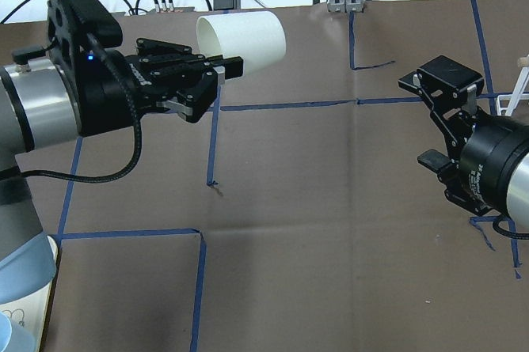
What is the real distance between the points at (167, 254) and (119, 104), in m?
0.406
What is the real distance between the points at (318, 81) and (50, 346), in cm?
62.2
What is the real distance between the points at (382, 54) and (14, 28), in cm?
73.7
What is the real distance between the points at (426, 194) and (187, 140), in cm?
43.1
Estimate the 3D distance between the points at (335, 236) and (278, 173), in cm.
15.5
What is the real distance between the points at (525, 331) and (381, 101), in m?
0.463
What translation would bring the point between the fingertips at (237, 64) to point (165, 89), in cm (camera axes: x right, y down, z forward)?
-5.6, 4.8, -7.5
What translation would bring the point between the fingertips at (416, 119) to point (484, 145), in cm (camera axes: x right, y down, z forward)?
3.7, 4.7, -12.8
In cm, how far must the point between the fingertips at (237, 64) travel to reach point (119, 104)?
15.1
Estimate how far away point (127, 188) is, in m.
0.940
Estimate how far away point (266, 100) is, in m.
0.992
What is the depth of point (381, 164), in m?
0.928
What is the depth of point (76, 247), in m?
0.897
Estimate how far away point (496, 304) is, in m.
0.822
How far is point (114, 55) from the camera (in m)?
0.516
